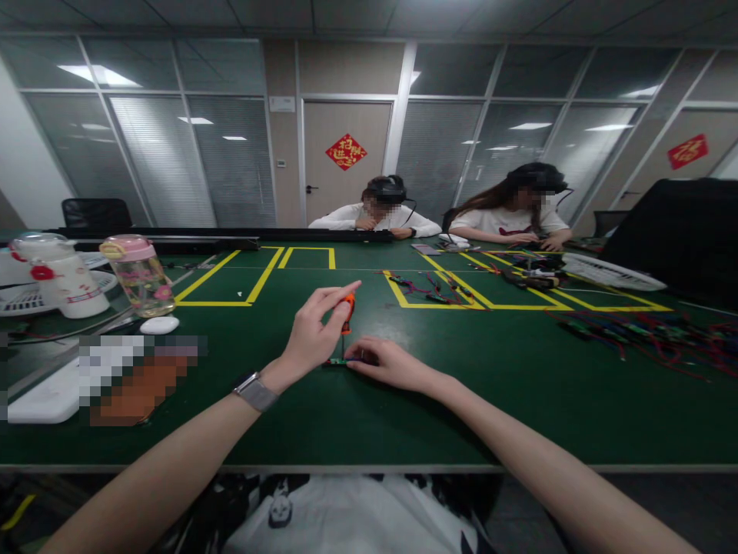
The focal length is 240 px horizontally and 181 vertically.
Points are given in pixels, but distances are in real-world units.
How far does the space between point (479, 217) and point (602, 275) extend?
0.800 m

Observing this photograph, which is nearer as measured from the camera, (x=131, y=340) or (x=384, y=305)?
(x=131, y=340)

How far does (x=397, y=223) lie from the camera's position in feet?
4.663

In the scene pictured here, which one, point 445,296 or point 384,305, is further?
point 445,296

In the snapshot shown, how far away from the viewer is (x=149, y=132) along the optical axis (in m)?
2.301

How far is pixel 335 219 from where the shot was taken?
4.123ft

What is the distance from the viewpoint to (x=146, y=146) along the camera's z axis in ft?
7.899

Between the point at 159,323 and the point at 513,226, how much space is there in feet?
5.787

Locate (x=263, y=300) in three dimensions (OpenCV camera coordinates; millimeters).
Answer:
(-257, 75, 541)

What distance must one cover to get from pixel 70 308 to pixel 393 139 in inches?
126.05

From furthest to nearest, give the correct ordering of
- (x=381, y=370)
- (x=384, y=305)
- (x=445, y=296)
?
1. (x=445, y=296)
2. (x=384, y=305)
3. (x=381, y=370)

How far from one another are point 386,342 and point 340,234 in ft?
3.057

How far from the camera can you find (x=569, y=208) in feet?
14.523

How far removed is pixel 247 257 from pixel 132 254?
0.475 meters

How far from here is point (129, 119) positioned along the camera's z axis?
7.162 feet

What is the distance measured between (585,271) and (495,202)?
0.835 metres

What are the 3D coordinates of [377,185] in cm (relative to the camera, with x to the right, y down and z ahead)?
(3.3, -58.8, 114.1)

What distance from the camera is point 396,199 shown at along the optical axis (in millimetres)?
1152

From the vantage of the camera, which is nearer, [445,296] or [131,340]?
[131,340]

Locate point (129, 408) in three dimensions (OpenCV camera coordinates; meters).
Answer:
(-0.406, 0.299, 0.350)

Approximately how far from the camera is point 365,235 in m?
1.202

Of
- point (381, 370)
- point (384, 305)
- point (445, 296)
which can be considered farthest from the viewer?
point (445, 296)

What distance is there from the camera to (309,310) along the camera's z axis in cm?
27.9
